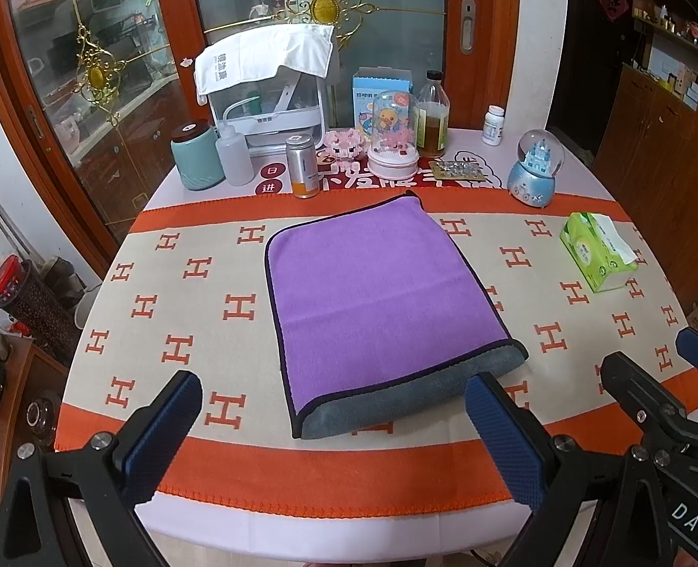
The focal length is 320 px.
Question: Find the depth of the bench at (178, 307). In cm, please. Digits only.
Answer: 42.5

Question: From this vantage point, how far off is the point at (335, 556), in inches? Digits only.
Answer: 9.1

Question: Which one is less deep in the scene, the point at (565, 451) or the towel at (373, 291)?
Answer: point at (565, 451)

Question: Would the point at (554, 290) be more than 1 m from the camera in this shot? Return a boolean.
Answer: false

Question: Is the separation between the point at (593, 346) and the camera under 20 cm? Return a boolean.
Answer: false

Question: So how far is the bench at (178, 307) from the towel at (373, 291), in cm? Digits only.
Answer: 29.1

